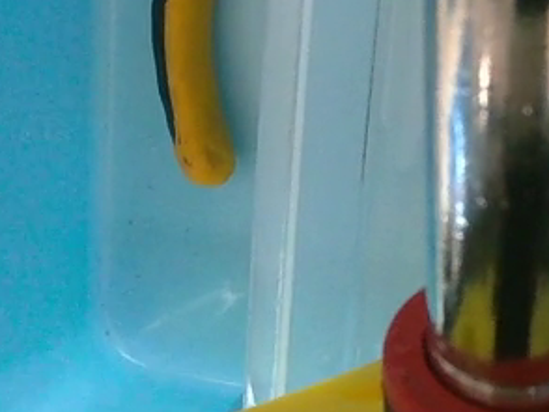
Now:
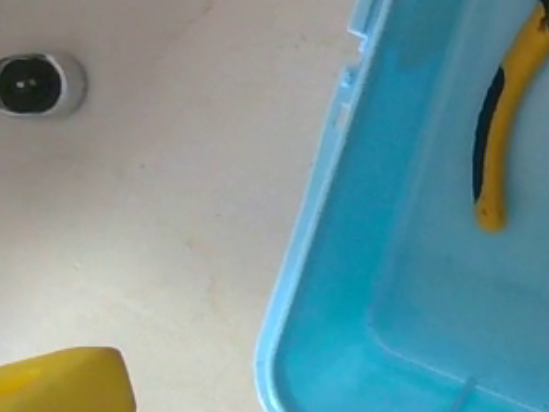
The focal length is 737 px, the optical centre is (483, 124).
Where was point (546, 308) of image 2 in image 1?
[329, 271]
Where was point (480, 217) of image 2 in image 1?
[186, 168]
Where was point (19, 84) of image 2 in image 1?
out of view
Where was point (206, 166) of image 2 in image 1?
out of view
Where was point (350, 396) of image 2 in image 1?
out of view
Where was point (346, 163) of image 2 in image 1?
out of view
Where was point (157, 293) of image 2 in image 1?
out of view
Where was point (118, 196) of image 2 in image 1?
out of view
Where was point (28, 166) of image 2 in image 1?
out of view
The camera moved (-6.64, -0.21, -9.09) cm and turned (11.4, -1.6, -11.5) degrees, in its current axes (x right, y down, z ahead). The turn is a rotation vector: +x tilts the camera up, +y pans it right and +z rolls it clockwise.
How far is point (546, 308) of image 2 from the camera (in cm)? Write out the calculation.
Same point in image 1: (329, 271)
Lens distortion: small
Without the rotation = (329, 271) rotated by (-11.4, 1.6, 11.5) degrees = (299, 395)
Disparity in x = 299 − 546 = -247 px
Pixels from centre = 299 − 483 = -184 px
Depth = (focal length × move right − pixels from centre × move ahead) / disparity = (737 × (-6.64) − (-184) × (-9.09)) / (-247) = (-4893.68 − 1672.56) / (-247) = -6566.24 / (-247) = 26.6 cm
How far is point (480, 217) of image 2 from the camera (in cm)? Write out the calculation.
Same point in image 1: (186, 168)
Lens distortion: small
Without the rotation = (186, 168) rotated by (-11.4, 1.6, 11.5) degrees = (185, 257)
Disparity in x = 185 − 480 = -295 px
Pixels from centre = 185 − 483 = -298 px
Depth = (focal length × move right − pixels from centre × move ahead) / disparity = (737 × (-6.64) − (-298) × (-9.09)) / (-295) = (-4893.68 − 2708.82) / (-295) = -7602.5 / (-295) = 25.8 cm
